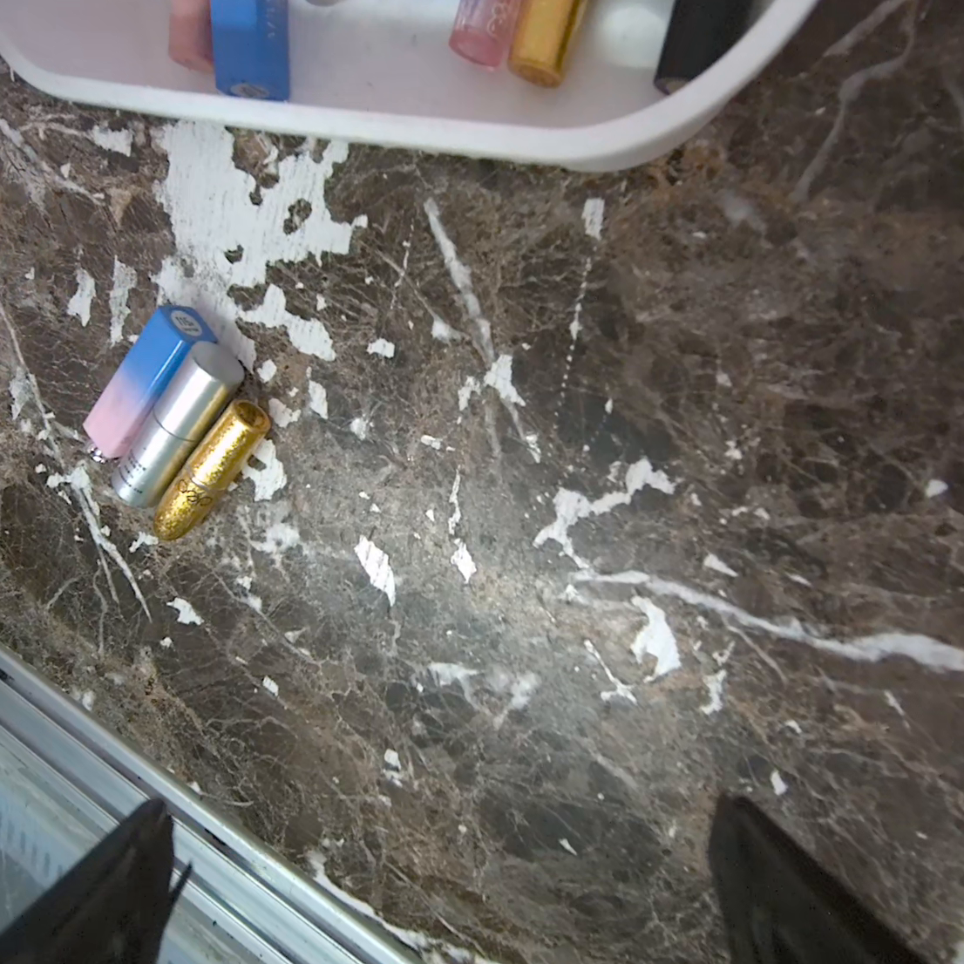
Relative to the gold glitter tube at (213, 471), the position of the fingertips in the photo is lower.
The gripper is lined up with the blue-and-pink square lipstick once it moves 5 inches left and 0 inches up.
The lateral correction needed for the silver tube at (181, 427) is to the left.
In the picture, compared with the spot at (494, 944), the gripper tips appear higher.
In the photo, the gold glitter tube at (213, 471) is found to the left of the gripper.
